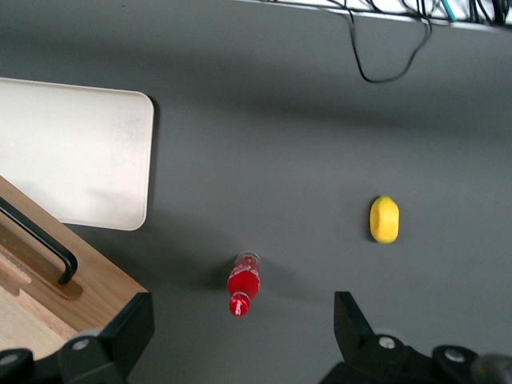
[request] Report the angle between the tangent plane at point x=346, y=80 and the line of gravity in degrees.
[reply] approx. 90°
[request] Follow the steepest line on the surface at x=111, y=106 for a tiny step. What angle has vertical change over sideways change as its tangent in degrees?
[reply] approx. 1°
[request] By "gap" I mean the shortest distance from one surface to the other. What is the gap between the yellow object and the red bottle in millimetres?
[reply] approx. 212 millimeters
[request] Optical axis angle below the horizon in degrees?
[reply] approx. 84°
